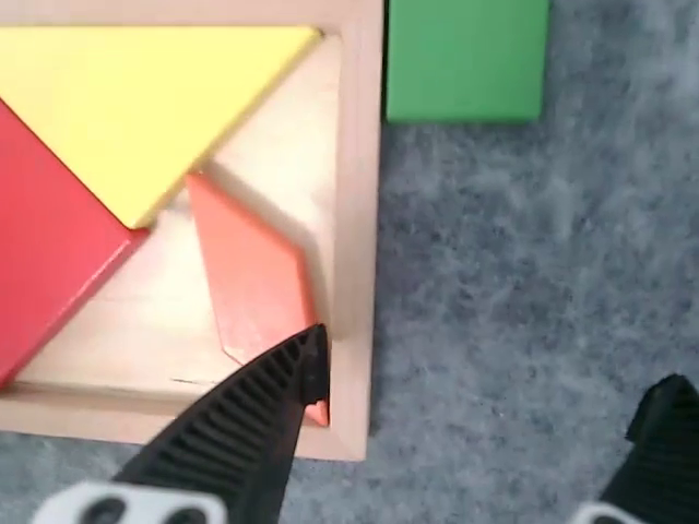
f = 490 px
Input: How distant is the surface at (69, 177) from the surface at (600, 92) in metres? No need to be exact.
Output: 0.14 meters
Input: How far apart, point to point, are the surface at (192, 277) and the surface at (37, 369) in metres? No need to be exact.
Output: 0.06 meters
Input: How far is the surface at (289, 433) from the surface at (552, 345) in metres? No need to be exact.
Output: 0.07 meters
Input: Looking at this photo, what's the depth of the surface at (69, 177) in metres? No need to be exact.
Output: 0.14 meters
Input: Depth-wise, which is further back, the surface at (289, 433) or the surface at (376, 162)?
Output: The surface at (376, 162)
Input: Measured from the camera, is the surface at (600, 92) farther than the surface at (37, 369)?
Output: No
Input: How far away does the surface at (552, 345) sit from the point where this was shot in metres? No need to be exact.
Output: 0.13 meters
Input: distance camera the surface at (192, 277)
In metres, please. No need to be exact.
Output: 0.14 meters
